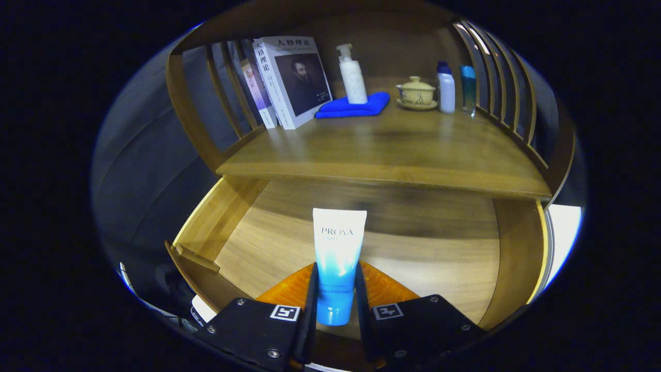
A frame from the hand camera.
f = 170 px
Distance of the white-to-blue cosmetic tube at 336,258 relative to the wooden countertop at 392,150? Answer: About 5.5 inches apart.
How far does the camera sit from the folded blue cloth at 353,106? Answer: Looks like 10.9 inches.
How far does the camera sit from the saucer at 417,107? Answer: Estimated at 9.8 inches.
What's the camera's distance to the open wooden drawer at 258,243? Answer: I'd say 10.2 inches.
